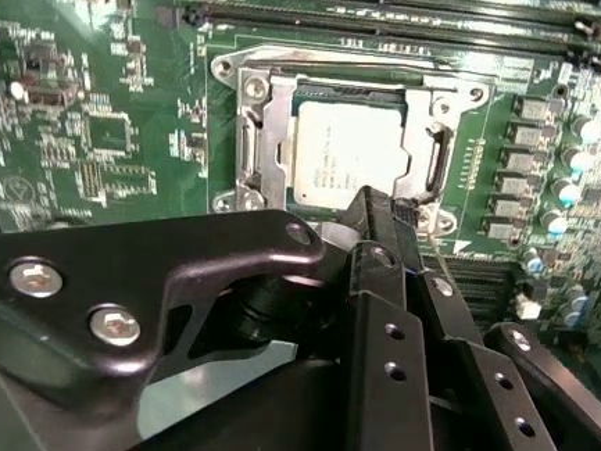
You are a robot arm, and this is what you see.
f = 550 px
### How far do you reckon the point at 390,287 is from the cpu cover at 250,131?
around 4.6 in

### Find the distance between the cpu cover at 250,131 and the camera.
around 8.3 in

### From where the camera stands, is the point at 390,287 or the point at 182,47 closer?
the point at 390,287

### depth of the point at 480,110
around 8.2 in

